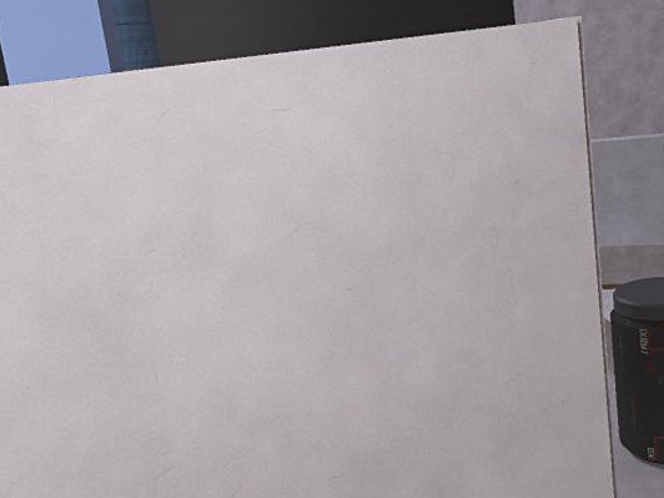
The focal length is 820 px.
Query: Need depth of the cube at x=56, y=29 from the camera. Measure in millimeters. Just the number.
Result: 275
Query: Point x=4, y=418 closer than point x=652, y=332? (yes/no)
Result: Yes
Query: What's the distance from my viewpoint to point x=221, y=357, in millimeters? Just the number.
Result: 280
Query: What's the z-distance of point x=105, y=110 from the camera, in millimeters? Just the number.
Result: 256
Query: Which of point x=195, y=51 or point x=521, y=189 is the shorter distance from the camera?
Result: point x=521, y=189
